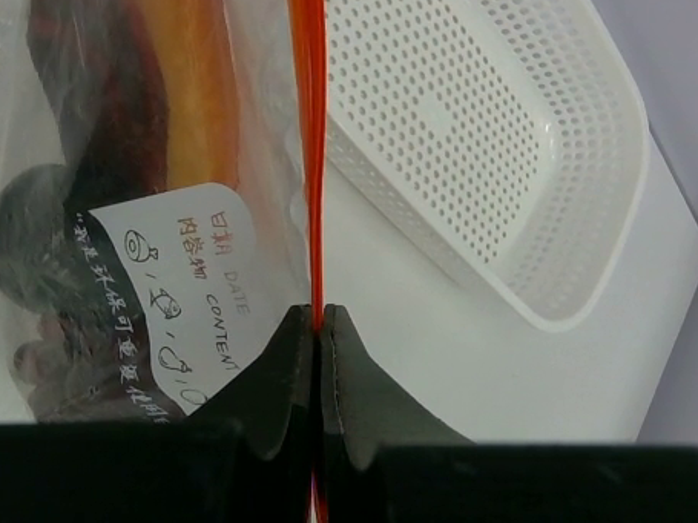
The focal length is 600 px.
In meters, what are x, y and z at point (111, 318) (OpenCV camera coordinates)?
(-0.076, 0.018, 0.188)

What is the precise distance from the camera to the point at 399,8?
0.458 meters

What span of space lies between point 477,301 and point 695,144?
0.396 metres

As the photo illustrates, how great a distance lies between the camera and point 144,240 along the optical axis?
173 millimetres

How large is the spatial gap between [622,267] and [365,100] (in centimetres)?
39.7

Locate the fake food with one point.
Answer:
[121,106]

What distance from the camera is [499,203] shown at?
0.542 metres

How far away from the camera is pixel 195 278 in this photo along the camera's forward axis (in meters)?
0.172

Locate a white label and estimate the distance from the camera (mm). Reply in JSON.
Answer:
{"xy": [174, 278], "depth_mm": 173}

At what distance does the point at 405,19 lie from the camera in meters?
0.462

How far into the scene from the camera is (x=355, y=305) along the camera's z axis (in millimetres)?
454

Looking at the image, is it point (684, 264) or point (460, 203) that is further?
point (684, 264)

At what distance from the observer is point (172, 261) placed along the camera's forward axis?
172 mm

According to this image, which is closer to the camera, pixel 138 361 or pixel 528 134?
pixel 138 361

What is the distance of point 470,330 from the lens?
534mm

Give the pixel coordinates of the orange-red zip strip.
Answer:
(309,106)

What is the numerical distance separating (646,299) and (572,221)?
24.1cm

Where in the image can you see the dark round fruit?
[28, 232]

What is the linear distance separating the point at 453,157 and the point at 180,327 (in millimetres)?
369

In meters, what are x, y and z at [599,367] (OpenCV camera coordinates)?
(0.269, 0.114, 0.664)

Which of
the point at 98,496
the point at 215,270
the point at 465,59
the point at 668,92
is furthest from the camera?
the point at 668,92
